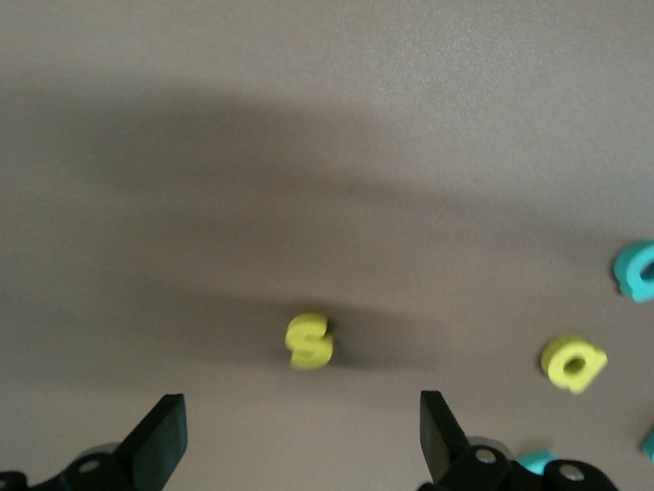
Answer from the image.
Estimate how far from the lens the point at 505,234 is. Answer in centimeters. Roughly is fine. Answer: 17 cm
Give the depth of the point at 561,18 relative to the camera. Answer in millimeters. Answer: 143 mm
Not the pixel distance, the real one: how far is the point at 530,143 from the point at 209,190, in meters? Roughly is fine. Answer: 0.13 m
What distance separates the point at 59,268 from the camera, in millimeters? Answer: 175 mm
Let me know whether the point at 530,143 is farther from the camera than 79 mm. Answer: yes
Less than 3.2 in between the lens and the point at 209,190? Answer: no
